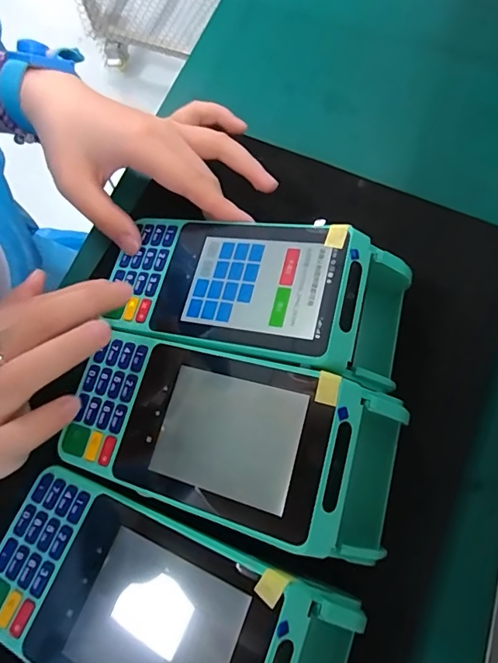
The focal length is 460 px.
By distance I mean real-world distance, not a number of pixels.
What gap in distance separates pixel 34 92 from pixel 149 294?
14.5 cm

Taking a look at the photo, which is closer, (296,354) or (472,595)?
(296,354)

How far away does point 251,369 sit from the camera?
228 millimetres

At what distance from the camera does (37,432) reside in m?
0.203

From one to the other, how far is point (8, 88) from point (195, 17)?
3.223 feet

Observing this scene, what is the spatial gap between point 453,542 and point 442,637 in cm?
4.3

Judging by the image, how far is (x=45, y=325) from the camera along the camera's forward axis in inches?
8.20

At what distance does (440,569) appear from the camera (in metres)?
0.253

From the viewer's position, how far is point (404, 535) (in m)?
0.258

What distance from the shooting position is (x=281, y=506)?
207 millimetres

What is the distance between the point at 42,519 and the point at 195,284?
5.47 inches

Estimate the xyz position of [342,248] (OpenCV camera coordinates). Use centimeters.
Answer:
(4.8, -4.3, 23.3)

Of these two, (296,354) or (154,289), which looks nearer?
(296,354)

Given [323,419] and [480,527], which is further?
[480,527]

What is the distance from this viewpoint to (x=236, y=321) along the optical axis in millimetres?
241

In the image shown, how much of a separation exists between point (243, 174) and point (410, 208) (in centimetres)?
11.5

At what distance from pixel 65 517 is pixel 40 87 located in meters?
0.245

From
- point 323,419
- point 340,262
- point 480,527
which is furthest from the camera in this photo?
point 480,527

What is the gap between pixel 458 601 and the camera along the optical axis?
0.809ft

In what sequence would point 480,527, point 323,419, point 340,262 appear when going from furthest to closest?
point 480,527 > point 340,262 > point 323,419

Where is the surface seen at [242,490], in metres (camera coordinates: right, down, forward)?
(-0.003, 0.070, 0.215)

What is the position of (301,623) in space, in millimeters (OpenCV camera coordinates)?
(21, 114, 193)

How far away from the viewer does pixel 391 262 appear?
9.86 inches
